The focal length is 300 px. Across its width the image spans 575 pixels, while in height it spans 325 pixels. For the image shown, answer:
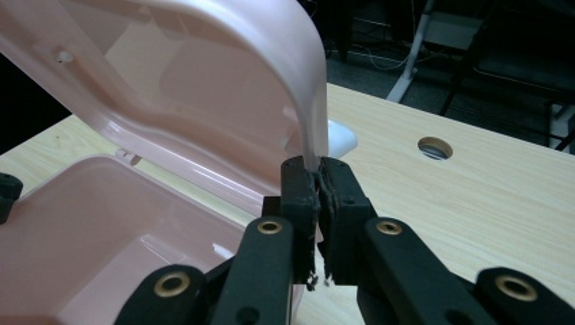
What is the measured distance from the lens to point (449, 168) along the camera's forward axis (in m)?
0.41

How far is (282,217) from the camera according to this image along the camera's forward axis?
0.253 feet

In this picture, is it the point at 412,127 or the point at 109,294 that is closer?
the point at 109,294

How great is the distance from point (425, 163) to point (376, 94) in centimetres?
131.4

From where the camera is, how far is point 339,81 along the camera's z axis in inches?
67.86

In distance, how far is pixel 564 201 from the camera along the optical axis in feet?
1.23

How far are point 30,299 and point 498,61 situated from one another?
1.35 meters

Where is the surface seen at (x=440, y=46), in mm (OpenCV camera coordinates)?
(959, -724, 1835)

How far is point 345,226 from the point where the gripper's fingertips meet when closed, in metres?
0.04

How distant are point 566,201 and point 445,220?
0.548ft

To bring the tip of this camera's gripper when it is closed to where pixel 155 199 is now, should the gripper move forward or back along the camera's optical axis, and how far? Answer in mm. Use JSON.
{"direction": "forward", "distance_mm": 146}

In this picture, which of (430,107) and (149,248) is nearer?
(149,248)

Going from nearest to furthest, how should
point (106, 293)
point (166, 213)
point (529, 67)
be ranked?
point (166, 213)
point (106, 293)
point (529, 67)

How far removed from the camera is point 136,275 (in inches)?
11.94

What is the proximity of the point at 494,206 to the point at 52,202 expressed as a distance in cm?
47.0

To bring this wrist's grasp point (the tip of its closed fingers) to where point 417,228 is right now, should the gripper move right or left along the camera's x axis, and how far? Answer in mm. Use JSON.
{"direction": "right", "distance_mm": 144}

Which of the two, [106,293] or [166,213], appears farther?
[106,293]

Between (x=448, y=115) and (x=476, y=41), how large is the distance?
1.585ft

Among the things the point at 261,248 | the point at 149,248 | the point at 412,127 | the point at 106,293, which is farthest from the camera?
the point at 412,127

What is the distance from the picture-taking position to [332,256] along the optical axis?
78 mm

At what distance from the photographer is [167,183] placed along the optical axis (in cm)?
39.2

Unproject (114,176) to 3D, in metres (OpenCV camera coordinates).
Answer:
(-0.153, 0.013, 0.261)

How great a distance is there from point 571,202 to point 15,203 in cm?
58.3

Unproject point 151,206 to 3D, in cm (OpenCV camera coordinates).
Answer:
(-12.9, 4.2, 28.0)

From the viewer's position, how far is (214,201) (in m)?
0.37

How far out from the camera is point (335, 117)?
490 mm

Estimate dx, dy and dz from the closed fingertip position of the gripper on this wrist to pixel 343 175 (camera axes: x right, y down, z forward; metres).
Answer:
(0.009, -0.002, -0.019)
